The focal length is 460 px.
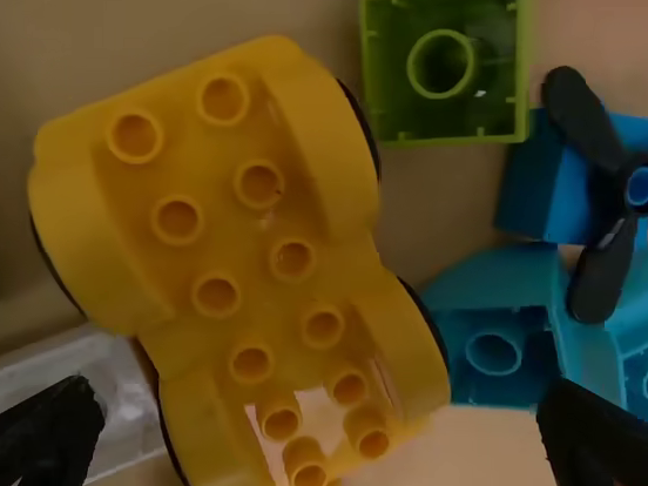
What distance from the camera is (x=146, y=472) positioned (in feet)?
0.391

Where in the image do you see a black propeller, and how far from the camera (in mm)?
(600,216), 111 mm

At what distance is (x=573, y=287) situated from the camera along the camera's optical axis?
0.368ft

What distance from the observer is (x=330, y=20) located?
0.344 feet

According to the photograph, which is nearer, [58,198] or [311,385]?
[58,198]

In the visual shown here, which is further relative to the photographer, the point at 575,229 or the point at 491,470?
the point at 491,470

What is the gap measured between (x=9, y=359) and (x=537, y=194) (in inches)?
5.17

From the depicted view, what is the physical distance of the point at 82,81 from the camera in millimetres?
95

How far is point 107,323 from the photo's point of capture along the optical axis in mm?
75

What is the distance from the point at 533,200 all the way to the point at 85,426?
0.113 meters

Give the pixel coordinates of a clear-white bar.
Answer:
(117, 392)

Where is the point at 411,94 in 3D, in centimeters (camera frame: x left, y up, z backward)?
(-1.9, 3.3, -10.0)

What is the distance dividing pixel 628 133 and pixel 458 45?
0.047 metres

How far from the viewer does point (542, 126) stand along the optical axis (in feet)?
0.370

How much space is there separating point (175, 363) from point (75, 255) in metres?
0.028

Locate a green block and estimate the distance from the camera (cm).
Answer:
(445,56), 9.7 cm

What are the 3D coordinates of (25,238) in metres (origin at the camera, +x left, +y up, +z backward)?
(0.066, 0.001, -0.099)

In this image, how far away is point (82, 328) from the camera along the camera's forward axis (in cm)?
10.7

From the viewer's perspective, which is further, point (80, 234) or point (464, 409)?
point (464, 409)

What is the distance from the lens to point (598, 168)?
0.106 meters
